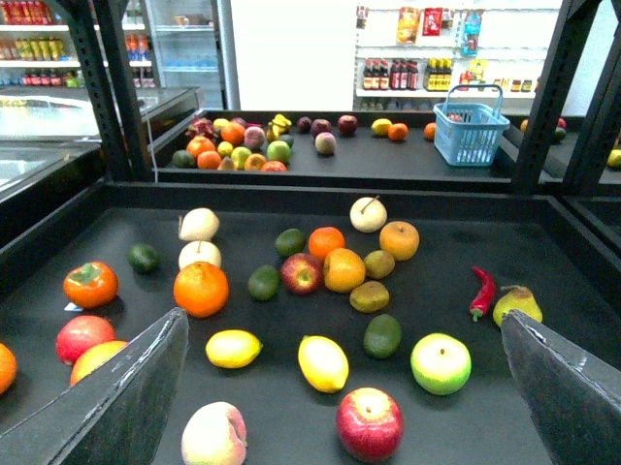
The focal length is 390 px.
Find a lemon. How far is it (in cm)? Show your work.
Pixel: (323, 363)
Opposite edges: (323, 336), (323, 392)
Size in pixels = 392 - 336 = 56 px
Actual size ≈ 7.8 cm
Depth = focal length · actual size / size in pixels = 390 · 7.8 / 56 = 54.3 cm
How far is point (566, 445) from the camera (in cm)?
7.9
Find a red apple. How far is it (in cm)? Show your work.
Pixel: (301, 273)
Opposite edges: (293, 255), (311, 291)
Size in pixels = √((311 - 293)² + (291 - 255)²) = 40 px
Actual size ≈ 7.8 cm
Depth = focal length · actual size / size in pixels = 390 · 7.8 / 40 = 76.0 cm
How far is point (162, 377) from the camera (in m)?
0.09
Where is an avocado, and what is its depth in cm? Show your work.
Pixel: (381, 336)
Opposite edges: (376, 357), (390, 315)
Size in pixels = √((390 - 376)² + (357 - 315)²) = 44 px
Actual size ≈ 7.3 cm
Depth = focal length · actual size / size in pixels = 390 · 7.3 / 44 = 64.7 cm
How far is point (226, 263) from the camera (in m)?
0.85
